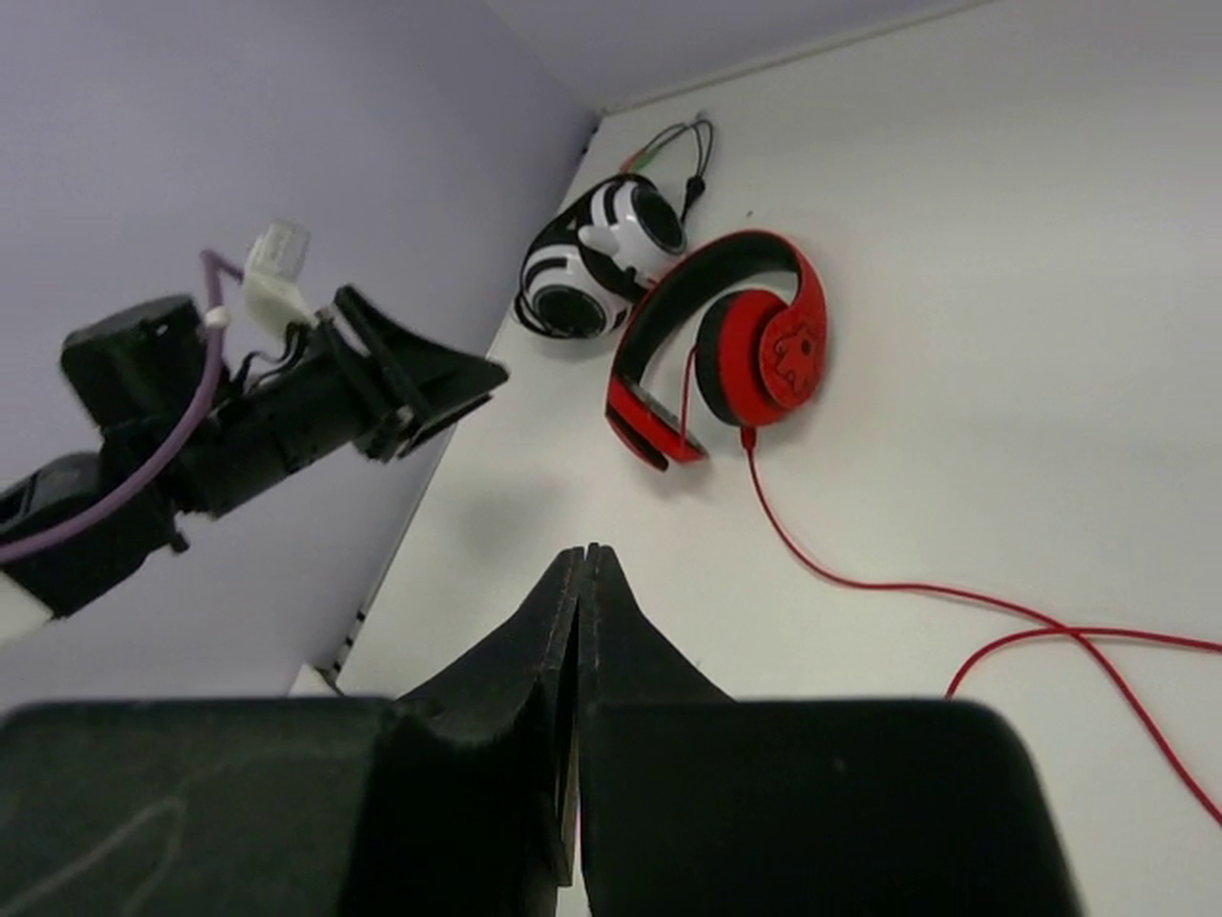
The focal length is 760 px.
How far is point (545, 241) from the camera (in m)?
0.626
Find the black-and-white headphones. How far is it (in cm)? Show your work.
Position in the image: (596, 258)
Endpoints: (576, 201), (659, 277)
Size in pixels = sqrt((659 - 576)^2 + (277 - 201)^2) = 113 px
Physical size: about 9.5 cm
Distance = focal length * physical size / size in pixels = 760 * 9.5 / 113 = 63.9 cm
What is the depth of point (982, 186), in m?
0.467
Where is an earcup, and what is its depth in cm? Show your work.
Position in the image: (736, 396)
Endpoints: (741, 291), (741, 425)
Size in pixels = 425 - 291 = 134 px
Physical size: about 8.1 cm
Distance = focal length * physical size / size in pixels = 760 * 8.1 / 134 = 45.9 cm
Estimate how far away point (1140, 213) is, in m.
0.390
